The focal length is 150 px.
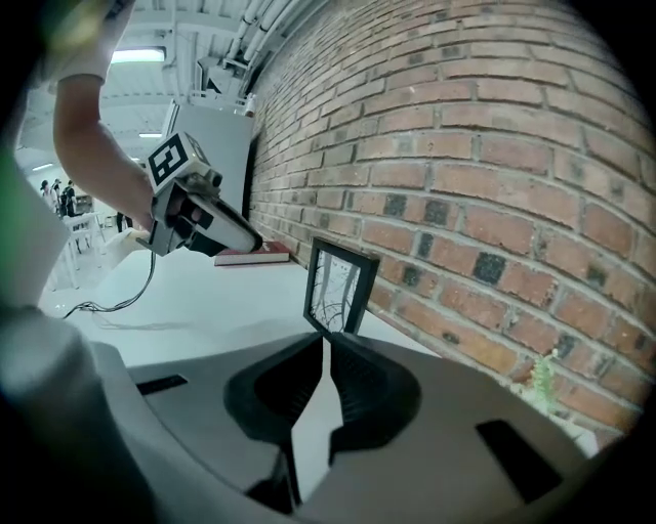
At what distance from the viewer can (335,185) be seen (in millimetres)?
379

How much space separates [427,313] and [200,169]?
41.6cm

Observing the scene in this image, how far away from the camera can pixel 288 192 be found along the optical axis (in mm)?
568

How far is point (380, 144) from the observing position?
0.270 meters

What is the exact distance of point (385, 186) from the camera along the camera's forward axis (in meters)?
0.278

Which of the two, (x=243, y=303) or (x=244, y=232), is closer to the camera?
(x=244, y=232)

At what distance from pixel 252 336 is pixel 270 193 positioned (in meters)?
0.689

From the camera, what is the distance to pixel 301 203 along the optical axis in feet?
1.641

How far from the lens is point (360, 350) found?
79 mm

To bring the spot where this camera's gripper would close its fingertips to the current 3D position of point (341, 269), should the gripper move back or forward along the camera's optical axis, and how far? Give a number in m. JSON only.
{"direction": "forward", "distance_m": 0.101}

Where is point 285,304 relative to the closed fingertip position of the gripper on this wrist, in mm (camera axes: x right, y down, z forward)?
(-85, 42, 207)

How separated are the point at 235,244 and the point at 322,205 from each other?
0.978 feet

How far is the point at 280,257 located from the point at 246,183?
938mm

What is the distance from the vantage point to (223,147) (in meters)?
0.713

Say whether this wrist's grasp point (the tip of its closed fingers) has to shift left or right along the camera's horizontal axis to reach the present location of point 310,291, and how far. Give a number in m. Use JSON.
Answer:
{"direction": "left", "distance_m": 0.025}

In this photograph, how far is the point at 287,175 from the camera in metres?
0.566

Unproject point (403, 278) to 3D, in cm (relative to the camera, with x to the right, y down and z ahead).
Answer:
(13.8, 3.6, 27.0)

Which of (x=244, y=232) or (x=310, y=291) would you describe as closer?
(x=244, y=232)

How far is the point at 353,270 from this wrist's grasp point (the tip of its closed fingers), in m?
0.102

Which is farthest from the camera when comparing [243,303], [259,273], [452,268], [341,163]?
[259,273]

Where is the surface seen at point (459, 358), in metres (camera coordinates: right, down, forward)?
(0.222, 0.168, 0.189)

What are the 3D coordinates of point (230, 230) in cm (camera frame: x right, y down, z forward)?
(-12.0, -3.5, 16.8)

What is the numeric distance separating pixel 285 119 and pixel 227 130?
0.447 m

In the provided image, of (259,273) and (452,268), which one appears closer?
(452,268)

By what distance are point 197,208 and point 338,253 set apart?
0.621ft

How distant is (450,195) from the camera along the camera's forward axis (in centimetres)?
19.5

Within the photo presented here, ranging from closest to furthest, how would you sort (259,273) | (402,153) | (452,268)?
(452,268)
(402,153)
(259,273)
